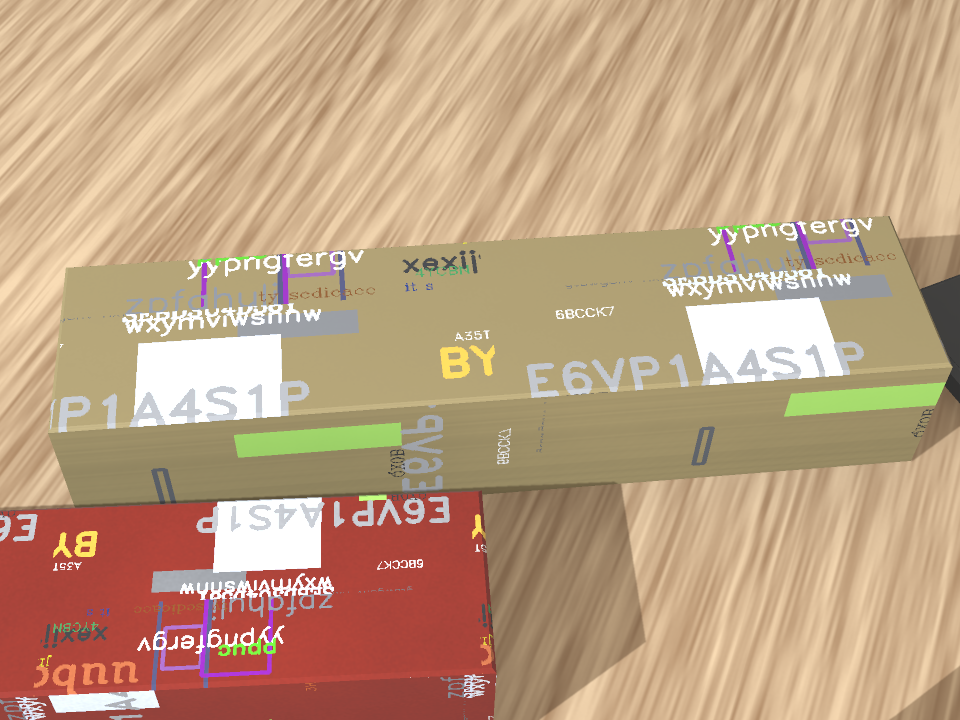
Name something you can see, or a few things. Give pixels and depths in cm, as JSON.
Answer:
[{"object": "box", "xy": [494, 365], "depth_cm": 30.7}]

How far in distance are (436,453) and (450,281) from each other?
0.131 feet

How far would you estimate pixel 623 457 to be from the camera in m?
0.323

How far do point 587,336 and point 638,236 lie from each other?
34 millimetres

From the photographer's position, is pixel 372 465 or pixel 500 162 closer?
pixel 372 465

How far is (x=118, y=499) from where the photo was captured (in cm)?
31.5

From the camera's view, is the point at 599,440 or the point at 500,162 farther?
the point at 500,162

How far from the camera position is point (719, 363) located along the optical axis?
30.9 centimetres

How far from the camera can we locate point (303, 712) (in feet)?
0.880

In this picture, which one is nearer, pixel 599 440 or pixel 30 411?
pixel 599 440

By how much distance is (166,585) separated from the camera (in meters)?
0.270

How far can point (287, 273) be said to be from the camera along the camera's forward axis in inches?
12.71

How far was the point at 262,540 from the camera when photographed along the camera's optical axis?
27.7 centimetres

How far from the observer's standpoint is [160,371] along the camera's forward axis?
11.95 inches

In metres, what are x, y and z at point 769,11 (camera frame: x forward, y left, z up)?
(0.452, -0.094, 0.113)

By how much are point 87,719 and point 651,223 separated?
20.4 centimetres

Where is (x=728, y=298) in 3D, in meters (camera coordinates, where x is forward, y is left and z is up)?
(0.321, -0.057, 0.014)

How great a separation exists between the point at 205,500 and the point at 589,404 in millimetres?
90
